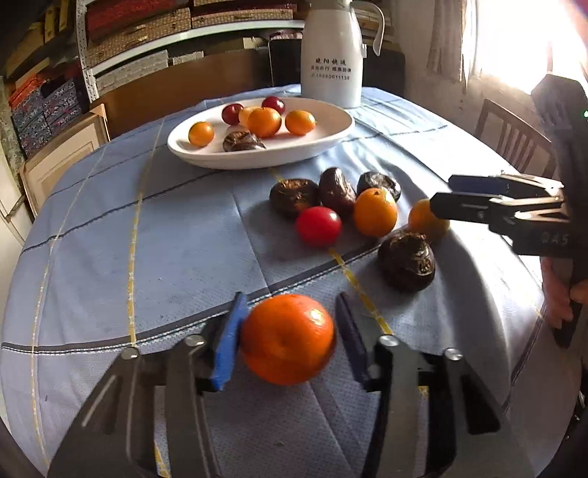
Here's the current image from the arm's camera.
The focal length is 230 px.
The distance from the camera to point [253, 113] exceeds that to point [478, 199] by 0.158 metres.
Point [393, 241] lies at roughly 0.138 metres from the camera.
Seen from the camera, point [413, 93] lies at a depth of 1.144 metres.
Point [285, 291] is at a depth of 0.142 metres.
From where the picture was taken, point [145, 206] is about 0.208 metres away.
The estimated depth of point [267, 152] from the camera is 0.192 metres.
